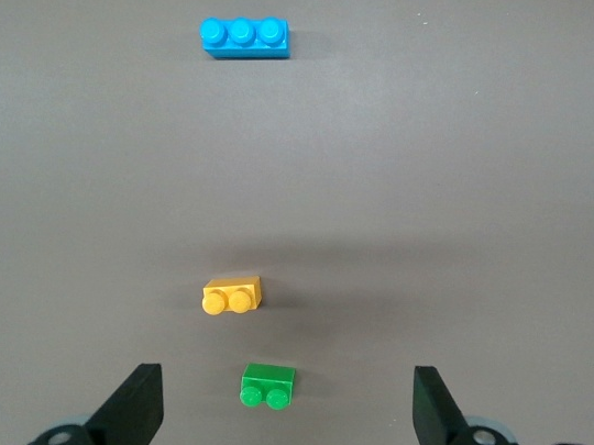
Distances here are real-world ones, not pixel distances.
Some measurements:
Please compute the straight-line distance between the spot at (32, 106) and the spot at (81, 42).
about 10.1 cm

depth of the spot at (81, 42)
about 51.9 cm

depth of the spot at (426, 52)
about 49.2 cm

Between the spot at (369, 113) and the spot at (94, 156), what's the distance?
about 34.5 cm

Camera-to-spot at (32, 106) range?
about 53.5 cm

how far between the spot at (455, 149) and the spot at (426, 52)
about 12.1 cm

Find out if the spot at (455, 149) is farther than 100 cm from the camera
nope

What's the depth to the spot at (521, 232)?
about 51.6 cm

